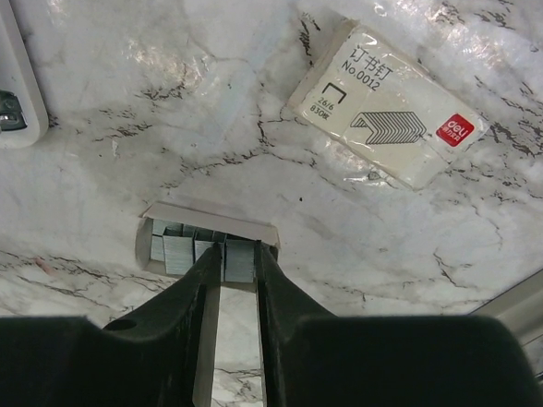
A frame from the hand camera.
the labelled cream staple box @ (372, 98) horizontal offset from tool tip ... Right 42 mm.
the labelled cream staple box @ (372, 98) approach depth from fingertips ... 13 mm.
